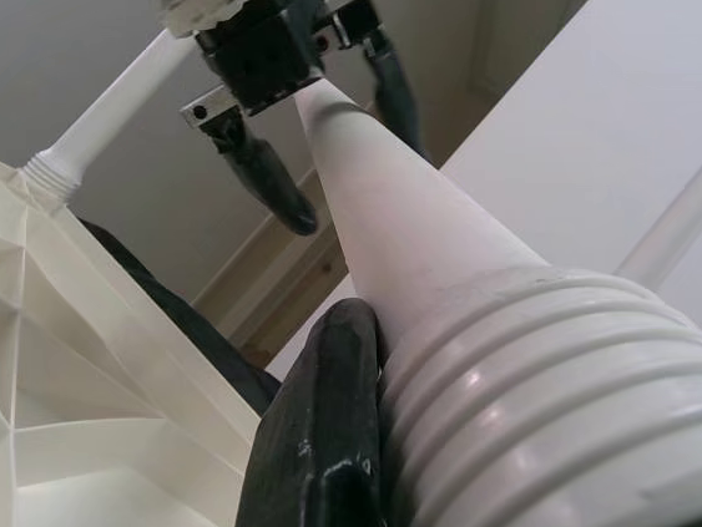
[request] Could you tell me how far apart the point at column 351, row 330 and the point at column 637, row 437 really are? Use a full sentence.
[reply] The Euclidean distance from the point at column 351, row 330 to the point at column 637, row 437 measures 4.0 centimetres.
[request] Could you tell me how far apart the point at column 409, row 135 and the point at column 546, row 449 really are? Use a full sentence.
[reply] The Euclidean distance from the point at column 409, row 135 to the point at column 546, row 449 measures 19.6 centimetres.
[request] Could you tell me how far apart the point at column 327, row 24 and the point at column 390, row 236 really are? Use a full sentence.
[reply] The Euclidean distance from the point at column 327, row 24 to the point at column 390, row 236 measures 14.5 centimetres.
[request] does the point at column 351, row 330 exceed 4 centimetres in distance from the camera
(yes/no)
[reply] Yes
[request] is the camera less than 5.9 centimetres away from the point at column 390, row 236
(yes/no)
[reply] No
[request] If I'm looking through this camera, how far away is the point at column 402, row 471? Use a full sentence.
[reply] The range from the camera to the point at column 402, row 471 is 6.9 centimetres.
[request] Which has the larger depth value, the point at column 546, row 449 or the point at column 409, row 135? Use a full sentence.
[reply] Of the pair the point at column 546, row 449 and the point at column 409, row 135, the one farther out is the point at column 409, row 135.
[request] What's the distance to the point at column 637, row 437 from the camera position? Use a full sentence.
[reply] The point at column 637, row 437 sits 6.1 centimetres from the camera.
